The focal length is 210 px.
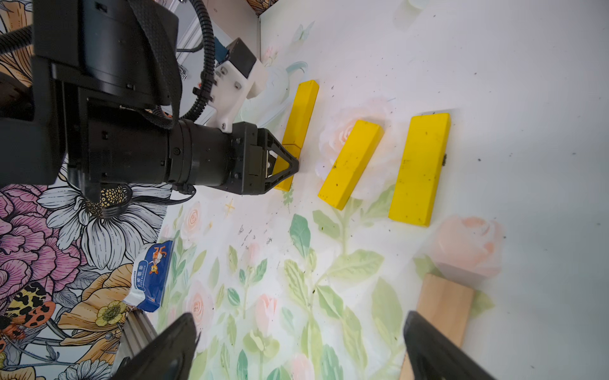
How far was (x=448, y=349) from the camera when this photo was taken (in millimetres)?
70

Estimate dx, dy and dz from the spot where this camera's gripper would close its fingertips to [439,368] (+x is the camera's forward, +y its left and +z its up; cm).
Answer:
(-2.5, -4.6, -0.2)

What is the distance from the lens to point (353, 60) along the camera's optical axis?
280 millimetres

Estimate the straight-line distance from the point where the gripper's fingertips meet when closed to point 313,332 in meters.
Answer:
0.152

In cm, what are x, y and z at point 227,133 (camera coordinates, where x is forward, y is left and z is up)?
(22.5, 7.5, 6.4)

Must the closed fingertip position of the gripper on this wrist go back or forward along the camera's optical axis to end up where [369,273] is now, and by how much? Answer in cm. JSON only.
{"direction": "forward", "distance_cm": 10.6}

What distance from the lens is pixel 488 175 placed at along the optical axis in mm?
162

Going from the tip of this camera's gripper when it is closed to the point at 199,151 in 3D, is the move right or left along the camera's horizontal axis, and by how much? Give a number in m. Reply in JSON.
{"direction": "left", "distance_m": 0.093}

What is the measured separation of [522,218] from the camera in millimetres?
145

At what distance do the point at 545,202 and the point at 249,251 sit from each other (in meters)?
0.304

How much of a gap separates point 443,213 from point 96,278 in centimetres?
76.8

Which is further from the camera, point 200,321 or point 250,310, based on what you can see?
point 200,321

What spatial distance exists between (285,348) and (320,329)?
5.3 centimetres

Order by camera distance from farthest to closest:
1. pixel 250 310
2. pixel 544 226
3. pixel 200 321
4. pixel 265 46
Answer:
1. pixel 265 46
2. pixel 200 321
3. pixel 250 310
4. pixel 544 226

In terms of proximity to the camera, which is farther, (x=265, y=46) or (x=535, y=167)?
(x=265, y=46)

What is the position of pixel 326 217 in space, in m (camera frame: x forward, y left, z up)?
(0.247, -0.032, -0.020)

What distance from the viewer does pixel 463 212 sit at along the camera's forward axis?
16.6 centimetres

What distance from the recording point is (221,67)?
21.9cm

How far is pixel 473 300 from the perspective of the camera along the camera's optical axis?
0.150m

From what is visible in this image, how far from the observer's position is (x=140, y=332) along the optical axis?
20.03 inches

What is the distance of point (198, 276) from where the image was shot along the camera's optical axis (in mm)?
393

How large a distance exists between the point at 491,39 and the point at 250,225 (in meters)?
0.330

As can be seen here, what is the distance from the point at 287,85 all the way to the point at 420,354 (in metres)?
0.375

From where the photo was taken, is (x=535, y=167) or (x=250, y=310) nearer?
(x=535, y=167)

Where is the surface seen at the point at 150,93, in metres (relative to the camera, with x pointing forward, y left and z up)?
(0.154, 0.107, 0.071)

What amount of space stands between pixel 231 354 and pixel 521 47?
16.92 inches

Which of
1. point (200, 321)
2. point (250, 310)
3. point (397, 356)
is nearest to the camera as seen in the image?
point (397, 356)
